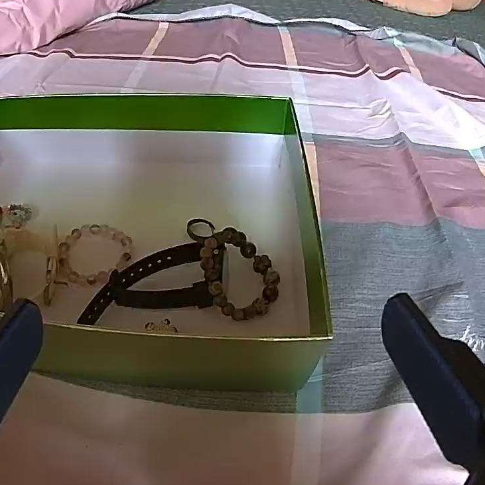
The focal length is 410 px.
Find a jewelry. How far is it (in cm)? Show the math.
Location: (215, 243)
Opposite edges: (224, 229), (256, 315)
Apparent size = sqrt((256 - 224)^2 + (315 - 229)^2) = 92 px
Real size: about 6.0 cm
Distance = focal length * real size / apparent size = 410 * 6.0 / 92 = 26.7 cm
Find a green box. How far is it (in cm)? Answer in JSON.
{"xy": [182, 360], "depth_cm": 18.6}
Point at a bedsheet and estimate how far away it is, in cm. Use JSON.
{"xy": [466, 186], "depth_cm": 34.7}
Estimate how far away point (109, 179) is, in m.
0.351
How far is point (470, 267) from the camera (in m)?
0.273
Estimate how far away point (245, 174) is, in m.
0.356
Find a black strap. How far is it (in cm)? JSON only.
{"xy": [115, 291], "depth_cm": 25.8}
